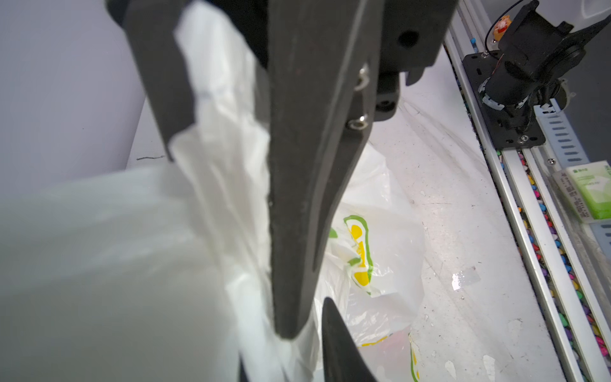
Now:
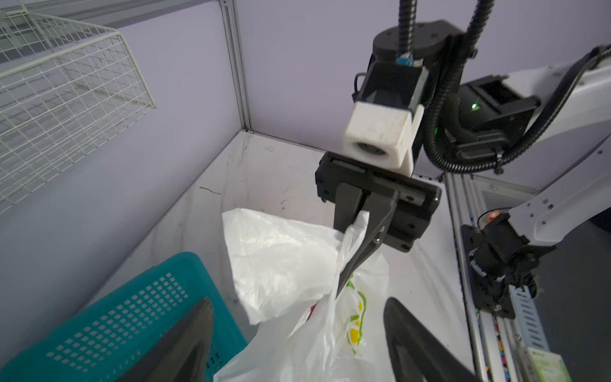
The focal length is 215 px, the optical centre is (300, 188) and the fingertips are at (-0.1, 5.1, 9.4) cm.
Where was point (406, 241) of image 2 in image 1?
[389, 92]
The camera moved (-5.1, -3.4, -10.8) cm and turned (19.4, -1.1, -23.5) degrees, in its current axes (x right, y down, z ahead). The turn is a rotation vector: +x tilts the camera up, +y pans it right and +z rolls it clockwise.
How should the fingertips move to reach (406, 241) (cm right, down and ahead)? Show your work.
Same point in image 1: (389, 92)
Lens distortion: small, but non-square pixels can throw off triangulation
Depth by eye ~ 19.6 cm
Right of the camera ~ 9.7 cm
Down from the camera ~ 4.6 cm
From the fingertips = (right, down, depth) - fingertips = (9.7, 4.6, 19.6) - (-0.1, 5.1, 9.4) = (9.8, -0.5, 10.2) cm
Between the fingers? no
